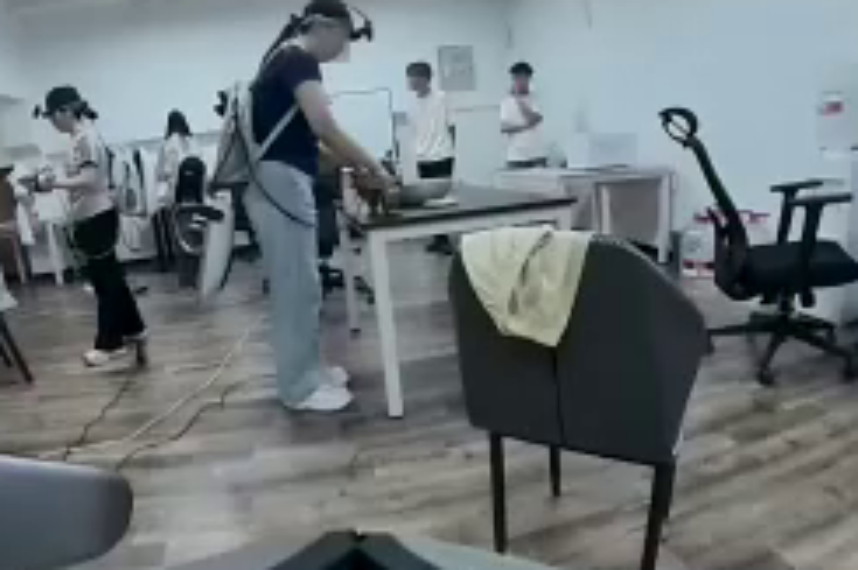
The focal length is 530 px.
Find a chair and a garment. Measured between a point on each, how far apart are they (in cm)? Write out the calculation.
Chair: at (579, 351), depth ≈ 76.6 cm
Garment: at (530, 278), depth ≈ 73.4 cm
Difference across the image ≈ 14.3 cm
Depth difference = 76.6 - 73.4 = 3.2 cm
Distance = √(difference across the image² + depth difference²) = √(14.3² + 3.2²) = 14.7 cm
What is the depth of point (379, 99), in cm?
558.8
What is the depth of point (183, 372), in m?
2.48
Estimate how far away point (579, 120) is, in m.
4.60
